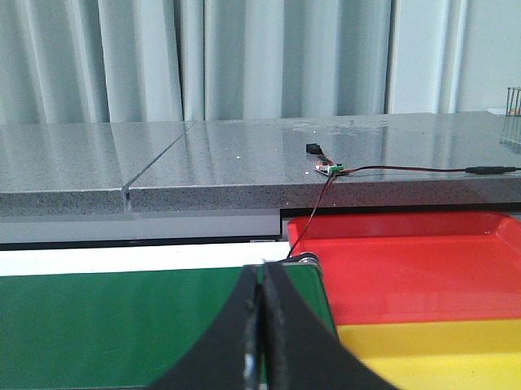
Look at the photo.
Operator: Would it be wrong to say the part of the red tray located at (x=396, y=267) is in the right half of the picture?
Robot: no
Operator: To bring the yellow plastic tray located at (x=458, y=355) to the middle of the view, should the image content be dragged left or right?
Robot: left
Operator: Would the red tray located at (x=396, y=267) be cut away before the middle if you cropped the photo bit by bit from its left side?
Robot: no
